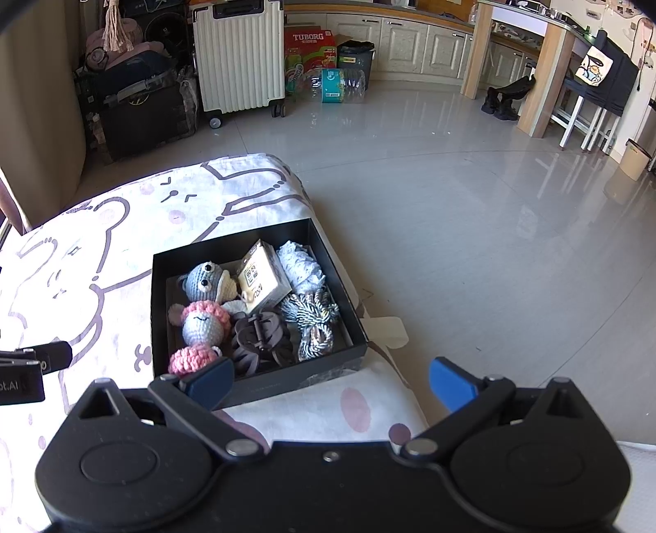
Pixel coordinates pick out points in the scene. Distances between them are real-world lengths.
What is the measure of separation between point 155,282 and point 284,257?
0.485 ft

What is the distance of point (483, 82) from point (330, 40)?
1.223 meters

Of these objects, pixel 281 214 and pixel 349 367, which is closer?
pixel 349 367

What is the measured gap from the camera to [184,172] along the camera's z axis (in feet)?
1.648

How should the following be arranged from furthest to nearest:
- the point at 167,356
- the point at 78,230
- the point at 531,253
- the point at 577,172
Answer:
1. the point at 577,172
2. the point at 531,253
3. the point at 78,230
4. the point at 167,356

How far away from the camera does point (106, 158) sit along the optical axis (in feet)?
2.772

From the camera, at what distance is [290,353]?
0.288m

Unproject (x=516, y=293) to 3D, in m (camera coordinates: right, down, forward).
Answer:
(0.400, 0.016, 0.590)

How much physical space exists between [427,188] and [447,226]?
0.164 meters

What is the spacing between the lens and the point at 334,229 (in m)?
0.672

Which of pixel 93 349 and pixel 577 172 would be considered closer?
pixel 93 349

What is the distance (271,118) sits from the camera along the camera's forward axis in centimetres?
107.2

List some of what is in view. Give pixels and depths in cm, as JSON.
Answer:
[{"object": "black box", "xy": [263, 383], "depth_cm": 24.7}, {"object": "grey crochet toy", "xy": [205, 281], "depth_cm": 29.5}, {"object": "beige packet", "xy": [260, 281], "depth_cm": 31.5}, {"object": "dark hair clip", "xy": [258, 338], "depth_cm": 26.8}, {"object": "pink-and-grey crochet toy", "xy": [203, 322], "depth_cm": 27.0}, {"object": "pink crochet ball", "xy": [191, 359], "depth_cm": 23.2}]

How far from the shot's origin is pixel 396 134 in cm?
102.5

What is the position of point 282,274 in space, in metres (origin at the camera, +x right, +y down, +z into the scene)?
(-0.056, -0.012, 0.321)

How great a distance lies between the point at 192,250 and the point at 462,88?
2.031 m

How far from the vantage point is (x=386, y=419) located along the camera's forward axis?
0.277 metres

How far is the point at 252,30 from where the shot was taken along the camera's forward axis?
0.769m
